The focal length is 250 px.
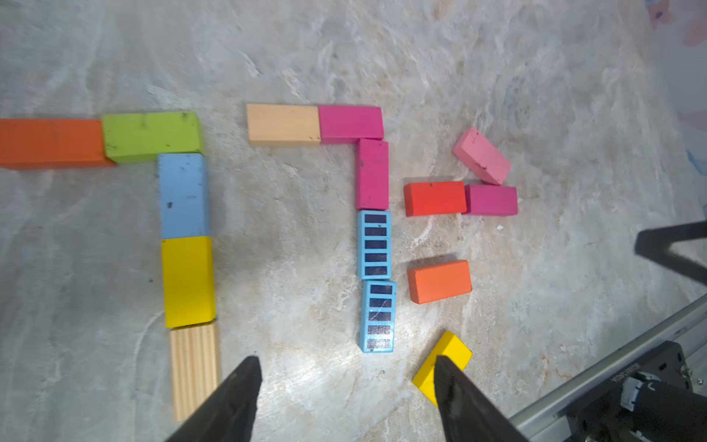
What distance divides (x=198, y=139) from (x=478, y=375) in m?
0.34

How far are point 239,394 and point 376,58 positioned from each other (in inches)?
11.21

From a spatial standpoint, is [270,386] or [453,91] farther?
[453,91]

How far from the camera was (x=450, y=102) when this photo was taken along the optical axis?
0.28 meters

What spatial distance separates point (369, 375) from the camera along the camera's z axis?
228mm

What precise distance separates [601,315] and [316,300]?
14.19 inches

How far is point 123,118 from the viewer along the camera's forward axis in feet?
0.59

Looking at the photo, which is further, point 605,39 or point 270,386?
point 605,39

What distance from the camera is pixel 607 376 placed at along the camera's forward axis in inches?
11.78

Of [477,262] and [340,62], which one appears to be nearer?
[340,62]

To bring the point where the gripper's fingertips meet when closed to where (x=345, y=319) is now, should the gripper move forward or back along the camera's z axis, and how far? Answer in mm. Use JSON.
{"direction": "forward", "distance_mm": 131}

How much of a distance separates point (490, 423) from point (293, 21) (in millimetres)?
301

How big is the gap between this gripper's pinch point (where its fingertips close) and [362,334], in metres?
0.13

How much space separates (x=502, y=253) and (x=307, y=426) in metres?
0.26

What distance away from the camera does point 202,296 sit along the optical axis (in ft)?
0.61

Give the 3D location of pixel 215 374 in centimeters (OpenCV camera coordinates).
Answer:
(-9.9, 10.4, 18.4)

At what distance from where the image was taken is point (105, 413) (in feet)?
0.58

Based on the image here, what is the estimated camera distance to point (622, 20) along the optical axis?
0.37 m

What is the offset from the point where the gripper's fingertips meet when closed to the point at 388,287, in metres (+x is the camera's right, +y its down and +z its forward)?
(0.036, 0.002, 0.130)

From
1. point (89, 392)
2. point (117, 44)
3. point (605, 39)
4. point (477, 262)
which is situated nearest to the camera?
point (89, 392)

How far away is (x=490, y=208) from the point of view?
0.26m

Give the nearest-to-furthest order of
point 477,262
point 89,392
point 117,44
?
point 89,392, point 117,44, point 477,262

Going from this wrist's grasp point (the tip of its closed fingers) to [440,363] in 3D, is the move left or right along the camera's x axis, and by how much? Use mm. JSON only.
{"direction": "right", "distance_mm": 33}

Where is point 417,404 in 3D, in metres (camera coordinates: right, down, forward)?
(0.067, 0.162, 0.238)

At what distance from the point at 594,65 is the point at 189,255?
54.1 centimetres

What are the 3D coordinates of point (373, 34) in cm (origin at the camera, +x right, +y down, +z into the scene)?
(2.7, -18.6, 25.8)

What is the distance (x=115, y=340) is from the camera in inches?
7.15
